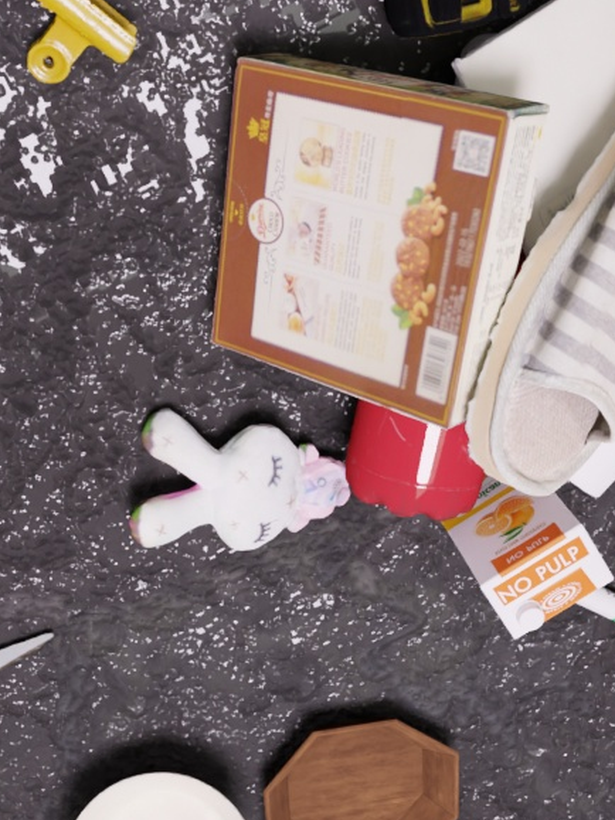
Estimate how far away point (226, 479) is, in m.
0.691
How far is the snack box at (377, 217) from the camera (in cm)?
60.9
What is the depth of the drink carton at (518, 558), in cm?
69.8
